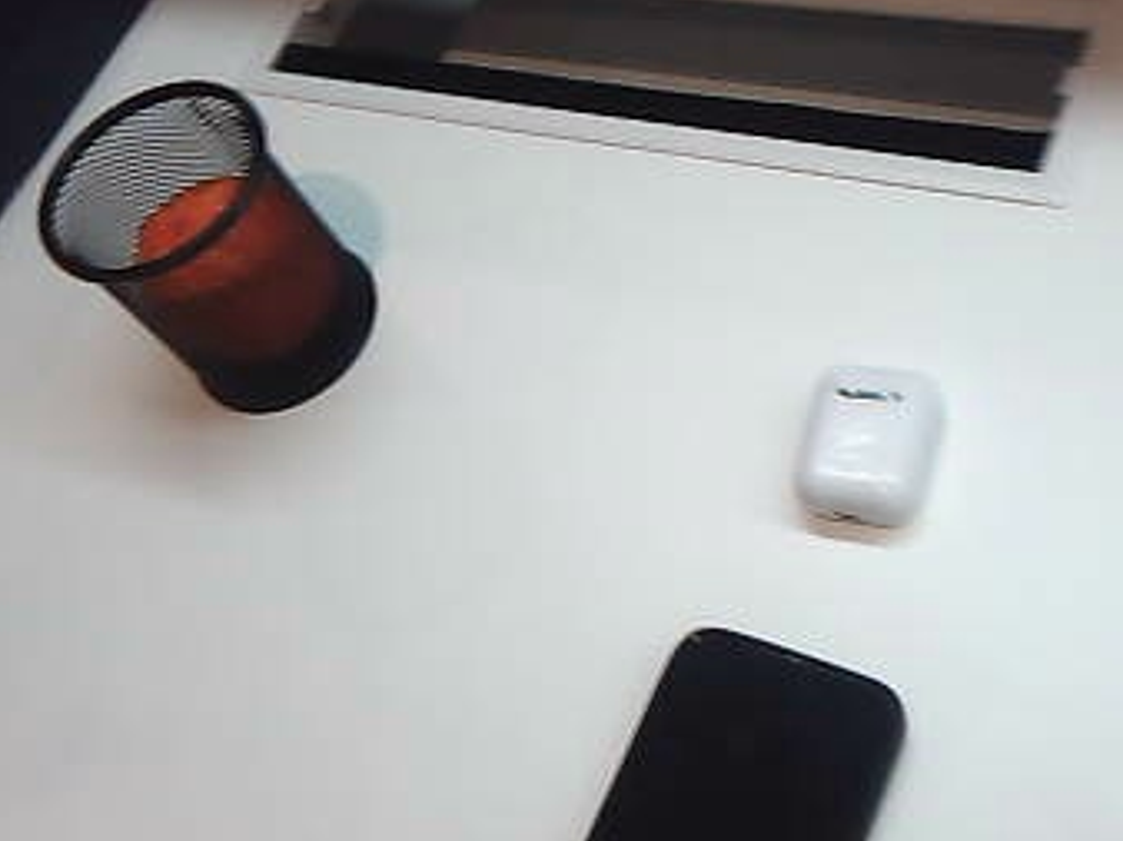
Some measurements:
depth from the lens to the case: 50.3 centimetres
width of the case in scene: 4.4 centimetres
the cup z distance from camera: 53.4 centimetres
